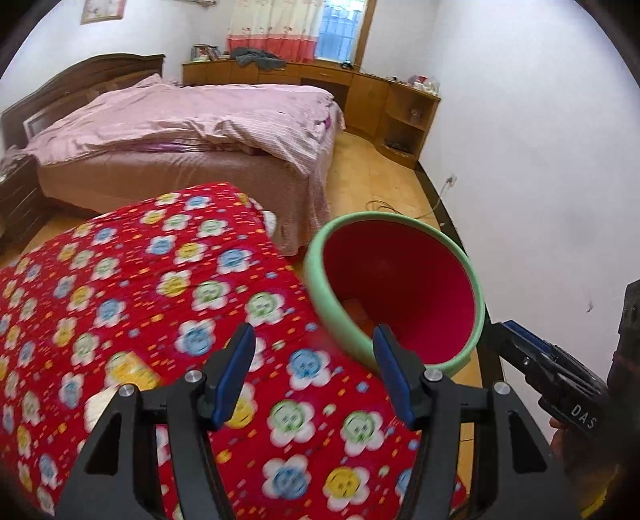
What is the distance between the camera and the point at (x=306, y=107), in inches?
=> The depth is 44.0 in.
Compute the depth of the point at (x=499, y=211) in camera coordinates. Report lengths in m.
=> I'd estimate 0.940 m.
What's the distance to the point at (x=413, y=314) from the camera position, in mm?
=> Looks like 419 mm.
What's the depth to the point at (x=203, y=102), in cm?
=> Roughly 110.9 cm from the viewpoint.
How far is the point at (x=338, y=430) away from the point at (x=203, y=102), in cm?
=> 159.7 cm
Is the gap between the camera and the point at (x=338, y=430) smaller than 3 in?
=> No
